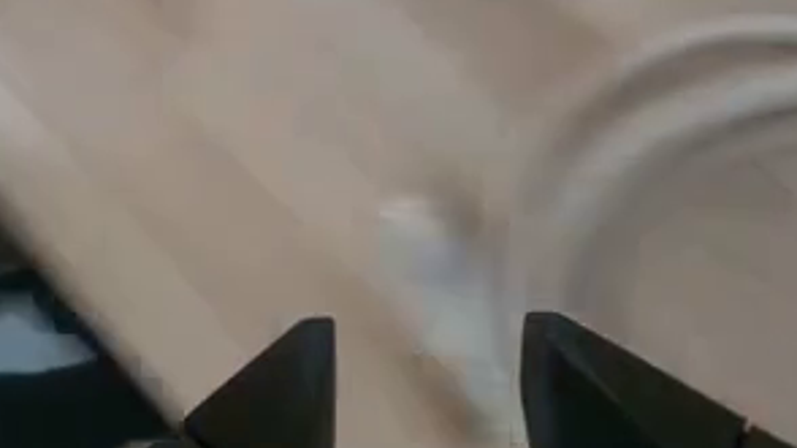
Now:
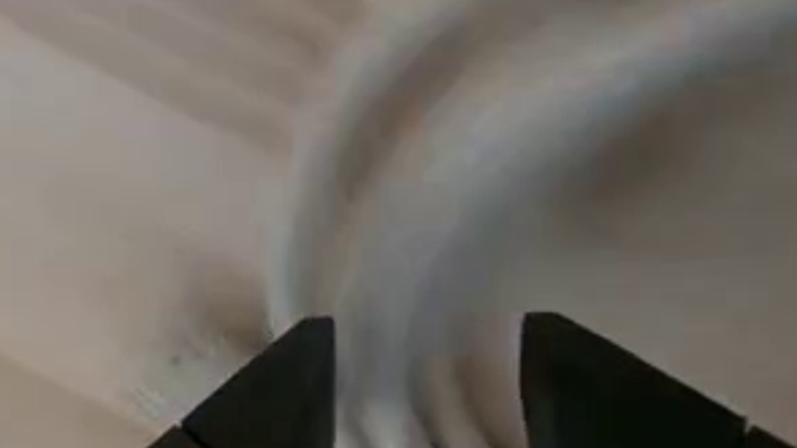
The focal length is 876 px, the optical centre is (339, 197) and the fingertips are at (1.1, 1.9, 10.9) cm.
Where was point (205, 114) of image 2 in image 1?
[488, 90]
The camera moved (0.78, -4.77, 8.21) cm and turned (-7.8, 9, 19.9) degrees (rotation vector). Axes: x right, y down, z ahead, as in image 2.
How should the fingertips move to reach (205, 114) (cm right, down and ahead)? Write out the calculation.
Match in image 1: (488, 90)
Lens distortion: small
With the camera's turn undone = (488, 90) rotated by (7.8, -9, -19.9) degrees = (287, -52)
Disparity in y = -52 − 114 = -166 px
Pixels from centre = -52 − 197 = -249 px
Depth = (focal length × move down − pixels from centre × move ahead) ÷ disparity = (876 × (-4.77) − (-249) × 8.21) ÷ (-166) = (-4178.52 − (-2044.29)) ÷ (-166) = -2134.23 ÷ (-166) = 12.9 cm
Right of the camera = (x − centre x) × depth ÷ focal length = (205 − 339) × 12.9 ÷ 876 = -2.0 cm
Down from the camera = (y − centre y) × depth ÷ focal length = (114 − 197) × 12.9 ÷ 876 = -1.2 cm
Offset = (right, down, depth) − fingertips = (-2.0, -1.2, 12.9) − (1.1, 1.9, 10.9) = (-3.1, -3.1, 2.0) cm
Is that point where the fingertips would close? no
